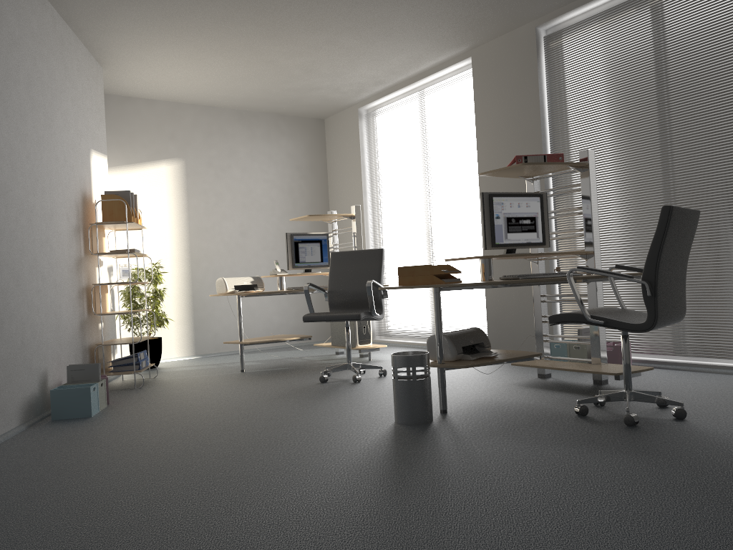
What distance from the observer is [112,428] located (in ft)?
12.1

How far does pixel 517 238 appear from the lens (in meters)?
4.20

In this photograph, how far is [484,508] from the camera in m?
2.10

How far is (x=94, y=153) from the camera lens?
18.9 ft

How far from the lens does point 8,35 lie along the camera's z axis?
395cm

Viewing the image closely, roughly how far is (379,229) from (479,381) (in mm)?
3486

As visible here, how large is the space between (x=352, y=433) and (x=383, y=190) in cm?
496

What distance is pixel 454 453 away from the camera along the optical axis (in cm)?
276

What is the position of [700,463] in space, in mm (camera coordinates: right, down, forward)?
(1281, 723, 2434)

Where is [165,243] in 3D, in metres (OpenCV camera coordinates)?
(-2.30, -0.36, 7.27)

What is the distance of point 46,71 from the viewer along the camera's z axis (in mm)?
4609

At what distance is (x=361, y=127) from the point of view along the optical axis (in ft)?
26.0

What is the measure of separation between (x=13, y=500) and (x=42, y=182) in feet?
8.61

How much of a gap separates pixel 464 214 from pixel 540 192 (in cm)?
194

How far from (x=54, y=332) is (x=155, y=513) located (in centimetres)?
272

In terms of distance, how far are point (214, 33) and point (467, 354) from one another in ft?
12.0

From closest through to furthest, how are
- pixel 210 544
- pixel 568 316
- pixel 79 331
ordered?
1. pixel 210 544
2. pixel 568 316
3. pixel 79 331

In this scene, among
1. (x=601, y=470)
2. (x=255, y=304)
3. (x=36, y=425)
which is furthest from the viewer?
(x=255, y=304)

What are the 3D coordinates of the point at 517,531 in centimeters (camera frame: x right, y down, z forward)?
(45, 76, 189)

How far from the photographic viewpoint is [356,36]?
575 centimetres

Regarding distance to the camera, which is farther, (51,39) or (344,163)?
(344,163)

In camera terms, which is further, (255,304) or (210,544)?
(255,304)

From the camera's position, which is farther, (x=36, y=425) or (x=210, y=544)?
(x=36, y=425)
